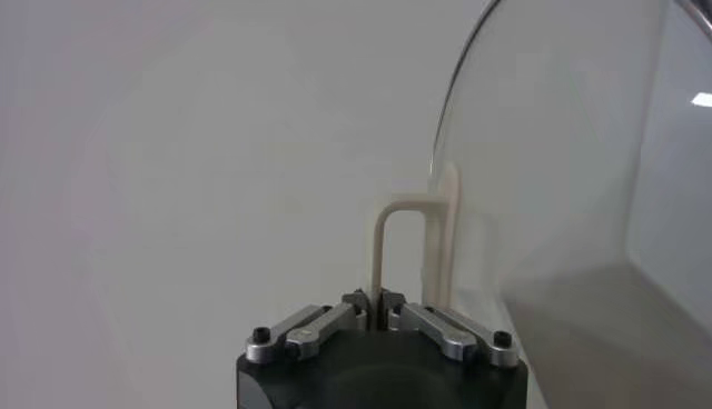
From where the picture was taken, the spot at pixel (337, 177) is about 53 cm away.
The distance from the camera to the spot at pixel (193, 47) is 46 cm.
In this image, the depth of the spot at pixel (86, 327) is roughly 58 cm.
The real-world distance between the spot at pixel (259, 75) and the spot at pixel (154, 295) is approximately 38 cm.
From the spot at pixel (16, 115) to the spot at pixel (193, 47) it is 29 cm.
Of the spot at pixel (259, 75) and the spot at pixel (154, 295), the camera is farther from the spot at pixel (154, 295).
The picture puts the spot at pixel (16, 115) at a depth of 51 cm.
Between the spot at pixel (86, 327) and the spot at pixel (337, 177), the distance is 48 cm.
